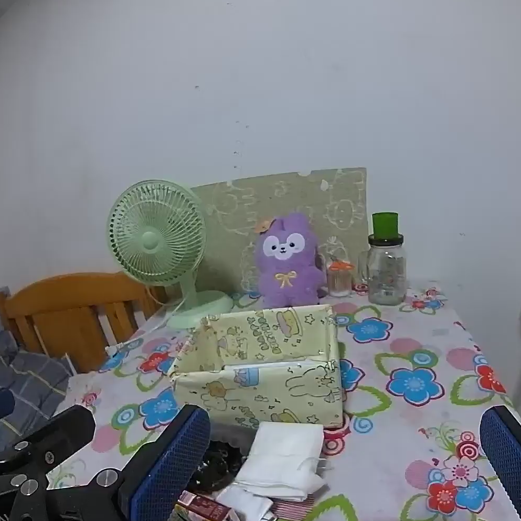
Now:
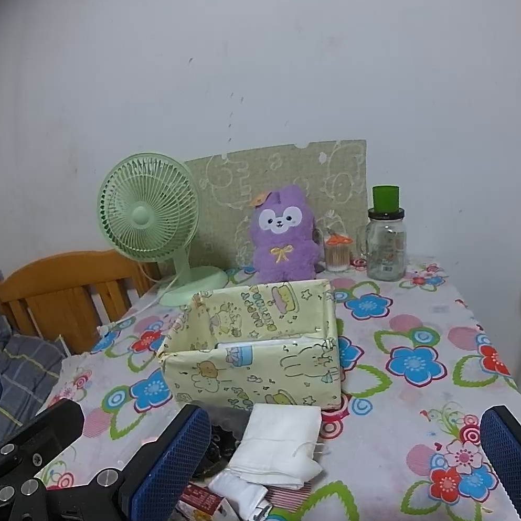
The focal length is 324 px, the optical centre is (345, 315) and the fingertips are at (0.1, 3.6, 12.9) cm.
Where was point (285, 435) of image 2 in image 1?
[290, 451]
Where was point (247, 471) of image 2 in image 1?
[254, 484]
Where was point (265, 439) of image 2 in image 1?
[271, 455]
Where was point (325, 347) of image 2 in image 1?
[327, 368]
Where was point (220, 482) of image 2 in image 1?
[228, 495]
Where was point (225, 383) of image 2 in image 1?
[233, 402]
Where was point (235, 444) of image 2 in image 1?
[242, 459]
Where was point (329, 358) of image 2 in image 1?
[331, 379]
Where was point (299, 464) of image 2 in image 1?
[303, 478]
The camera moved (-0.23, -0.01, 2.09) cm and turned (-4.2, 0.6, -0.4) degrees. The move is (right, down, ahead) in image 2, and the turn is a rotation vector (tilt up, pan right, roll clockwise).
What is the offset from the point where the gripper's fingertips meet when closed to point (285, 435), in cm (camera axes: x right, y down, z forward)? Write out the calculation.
Same point in image 1: (290, 451)
Lens distortion: too large to triangulate
Depth by eye ≈ 27.1 cm
Right of the camera ≈ -5.4 cm
Down from the camera ≈ 10.8 cm
Offset = (right, down, depth) - fingertips = (-5.4, 10.8, 27.1) - (0.1, 3.6, 12.9) = (-5.5, 7.2, 14.2) cm
Between the fingers? no
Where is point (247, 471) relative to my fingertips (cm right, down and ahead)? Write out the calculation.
Same point in image 1: (254, 484)
Lens distortion: too large to triangulate
Depth by eye ≈ 24.7 cm
Right of the camera ≈ -8.4 cm
Down from the camera ≈ 13.5 cm
Offset = (right, down, depth) - fingertips = (-8.4, 13.5, 24.7) - (0.1, 3.6, 12.9) = (-8.5, 9.9, 11.8) cm
Between the fingers? no
